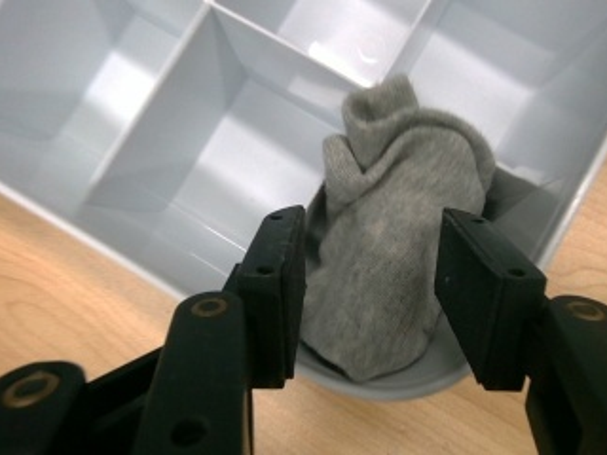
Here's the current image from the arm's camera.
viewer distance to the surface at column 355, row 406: 18 cm
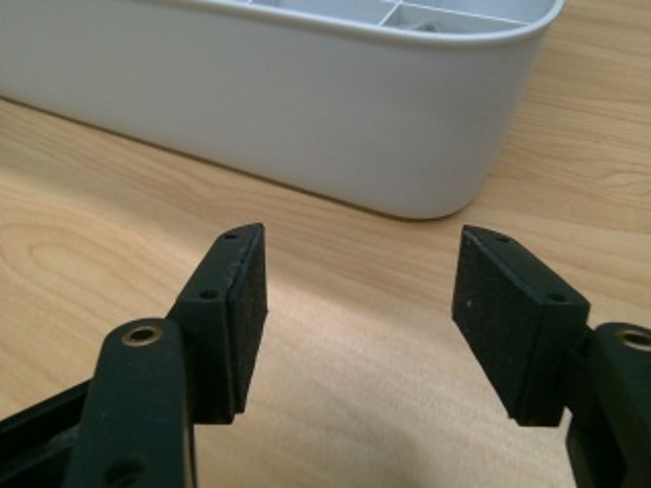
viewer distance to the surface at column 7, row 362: 15 cm
